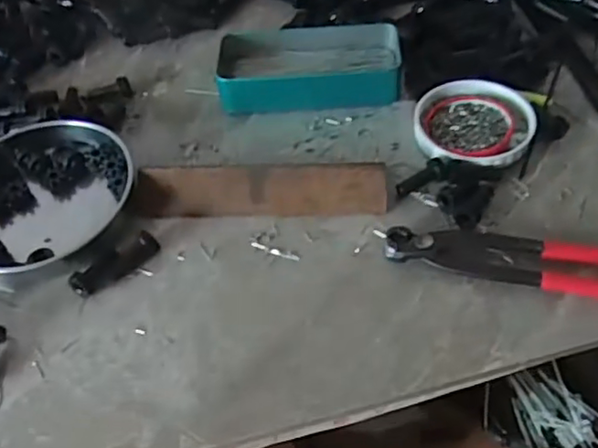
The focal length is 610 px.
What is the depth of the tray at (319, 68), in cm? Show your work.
Endpoints: (216, 74), (401, 62)
Actual size ≈ 16.1 cm
Size in the image = √((401 - 216)² + (74 - 62)²) = 185 px
Depth = focal length × actual size / size in the image = 610 × 16.1 / 185 = 53.1 cm
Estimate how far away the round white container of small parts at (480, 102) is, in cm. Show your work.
Endpoints: (413, 122), (537, 122)
Actual size ≈ 9.8 cm
Size in the image = 537 - 413 = 124 px
Depth = focal length × actual size / size in the image = 610 × 9.8 / 124 = 48.2 cm
